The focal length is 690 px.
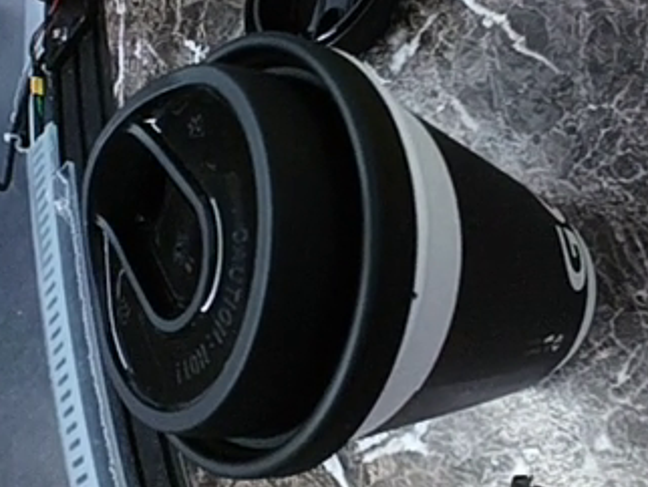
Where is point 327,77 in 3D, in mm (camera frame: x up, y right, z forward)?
(28, 0, 116)

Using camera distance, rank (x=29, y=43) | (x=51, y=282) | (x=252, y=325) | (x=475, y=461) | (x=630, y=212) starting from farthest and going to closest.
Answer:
(x=29, y=43), (x=51, y=282), (x=475, y=461), (x=630, y=212), (x=252, y=325)

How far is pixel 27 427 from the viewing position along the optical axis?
0.456 m

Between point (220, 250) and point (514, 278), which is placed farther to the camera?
point (514, 278)

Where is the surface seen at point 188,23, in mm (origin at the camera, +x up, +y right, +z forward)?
(125, -80, 379)

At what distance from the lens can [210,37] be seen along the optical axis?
35.9 centimetres

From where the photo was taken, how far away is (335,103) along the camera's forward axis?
0.120 metres

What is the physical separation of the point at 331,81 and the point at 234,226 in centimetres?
2.9

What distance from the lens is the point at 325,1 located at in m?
0.291

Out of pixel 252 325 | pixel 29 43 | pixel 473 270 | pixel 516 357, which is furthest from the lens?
pixel 29 43

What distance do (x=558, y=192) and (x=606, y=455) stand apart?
0.274ft

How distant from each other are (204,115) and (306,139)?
0.081 feet

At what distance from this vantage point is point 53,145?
48.4 cm

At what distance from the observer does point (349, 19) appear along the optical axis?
253 mm

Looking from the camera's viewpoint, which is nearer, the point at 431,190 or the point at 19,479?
the point at 431,190

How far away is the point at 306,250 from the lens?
0.348ft

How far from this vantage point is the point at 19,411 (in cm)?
46.9

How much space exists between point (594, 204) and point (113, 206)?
13.9 cm

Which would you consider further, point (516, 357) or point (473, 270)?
point (516, 357)

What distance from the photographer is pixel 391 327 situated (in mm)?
106

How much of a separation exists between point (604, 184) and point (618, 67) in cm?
3.8

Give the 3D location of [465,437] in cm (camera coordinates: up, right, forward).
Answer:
(-6.5, 4.6, 22.1)

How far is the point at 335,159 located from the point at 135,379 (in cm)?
6.1
